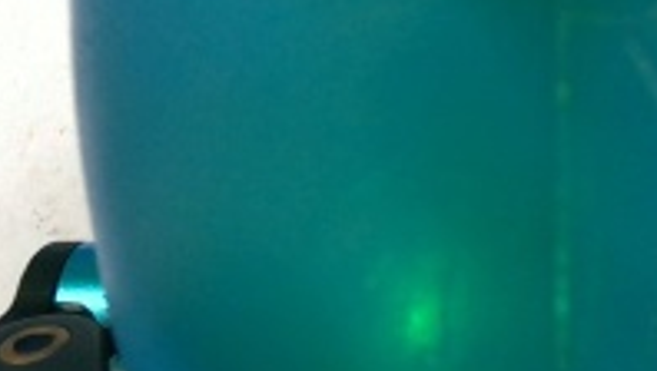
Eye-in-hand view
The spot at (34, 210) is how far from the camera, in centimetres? approximately 21.8 cm
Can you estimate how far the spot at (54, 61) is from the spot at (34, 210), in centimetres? approximately 4.7 cm
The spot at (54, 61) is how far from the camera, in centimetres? approximately 23.0 cm
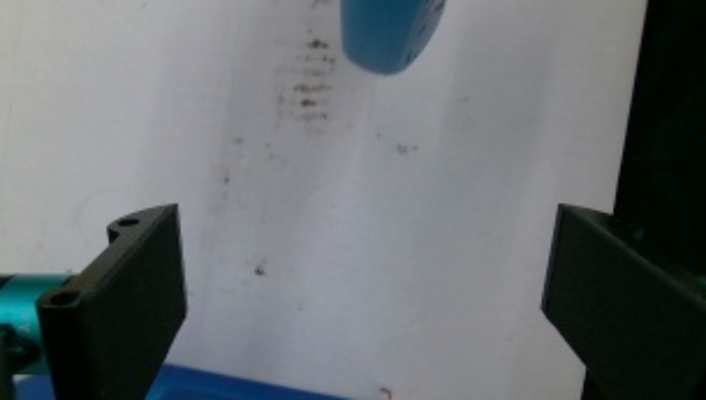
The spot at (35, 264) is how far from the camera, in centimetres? approximately 38.8 cm
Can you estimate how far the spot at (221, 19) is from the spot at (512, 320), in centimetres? approximately 32.3 cm
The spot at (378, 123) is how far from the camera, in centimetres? approximately 39.0 cm
